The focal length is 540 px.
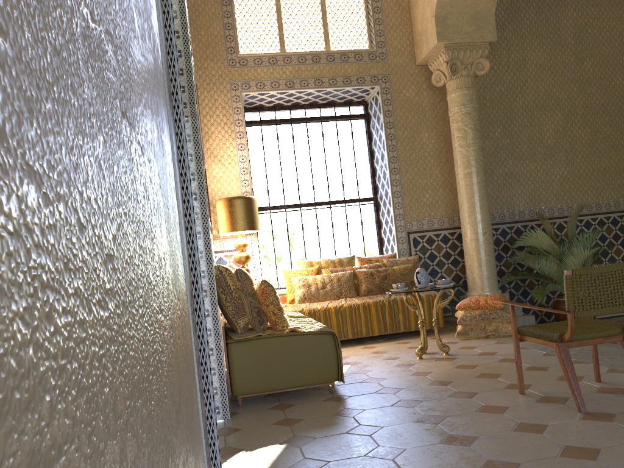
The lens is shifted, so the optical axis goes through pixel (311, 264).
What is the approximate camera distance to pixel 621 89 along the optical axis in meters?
11.9

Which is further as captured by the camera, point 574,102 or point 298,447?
point 574,102

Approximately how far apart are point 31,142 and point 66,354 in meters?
0.16

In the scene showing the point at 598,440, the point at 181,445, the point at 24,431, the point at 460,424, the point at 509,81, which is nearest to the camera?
the point at 24,431

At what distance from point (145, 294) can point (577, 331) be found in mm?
4746

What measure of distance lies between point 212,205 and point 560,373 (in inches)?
271

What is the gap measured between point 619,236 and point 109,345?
13280 mm

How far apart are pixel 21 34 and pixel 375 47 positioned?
1159 centimetres

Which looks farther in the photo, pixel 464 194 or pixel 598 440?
pixel 464 194

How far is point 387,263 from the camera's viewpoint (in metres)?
10.5

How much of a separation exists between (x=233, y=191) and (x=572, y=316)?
726 centimetres

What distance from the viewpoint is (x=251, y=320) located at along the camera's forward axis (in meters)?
6.13

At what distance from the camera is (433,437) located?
14.1 feet

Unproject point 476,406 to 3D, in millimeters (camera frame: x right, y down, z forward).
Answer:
(1526, 1325, 5014)

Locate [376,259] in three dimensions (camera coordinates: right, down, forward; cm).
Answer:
(128, -8, 1074)

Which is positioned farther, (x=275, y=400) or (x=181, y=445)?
(x=275, y=400)

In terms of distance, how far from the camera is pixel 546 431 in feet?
13.7

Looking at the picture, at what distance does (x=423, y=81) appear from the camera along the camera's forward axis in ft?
36.7

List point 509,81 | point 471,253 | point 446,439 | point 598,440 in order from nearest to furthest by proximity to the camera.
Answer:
point 598,440 < point 446,439 < point 471,253 < point 509,81

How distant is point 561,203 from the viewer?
11.6 meters

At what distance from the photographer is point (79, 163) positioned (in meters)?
0.51

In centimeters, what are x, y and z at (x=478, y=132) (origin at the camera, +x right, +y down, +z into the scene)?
(319, -253, 1038)

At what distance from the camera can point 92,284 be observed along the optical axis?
51 centimetres
